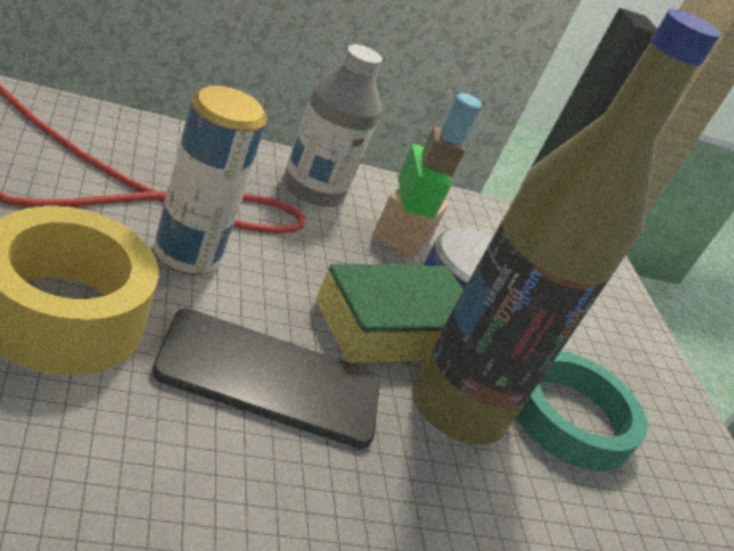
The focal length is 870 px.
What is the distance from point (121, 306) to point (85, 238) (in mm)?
80

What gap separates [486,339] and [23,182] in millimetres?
373

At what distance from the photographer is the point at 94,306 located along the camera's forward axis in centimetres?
51.5

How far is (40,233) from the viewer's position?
56.1 centimetres

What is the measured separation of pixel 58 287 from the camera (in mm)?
586

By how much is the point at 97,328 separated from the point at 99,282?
8.8cm

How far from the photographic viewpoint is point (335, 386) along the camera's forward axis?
597mm

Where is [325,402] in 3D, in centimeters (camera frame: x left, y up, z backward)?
(2.8, -8.5, -58.1)

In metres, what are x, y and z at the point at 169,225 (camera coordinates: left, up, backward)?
(0.143, 0.036, -0.623)

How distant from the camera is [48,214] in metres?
0.566

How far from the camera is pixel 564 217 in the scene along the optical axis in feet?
1.671

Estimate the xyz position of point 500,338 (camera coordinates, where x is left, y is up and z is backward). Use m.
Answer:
(-0.084, -0.040, -0.560)

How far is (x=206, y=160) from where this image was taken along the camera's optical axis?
58.5 cm

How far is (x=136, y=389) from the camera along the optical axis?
540 mm

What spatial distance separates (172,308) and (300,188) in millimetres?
211

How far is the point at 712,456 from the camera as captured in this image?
0.704 metres
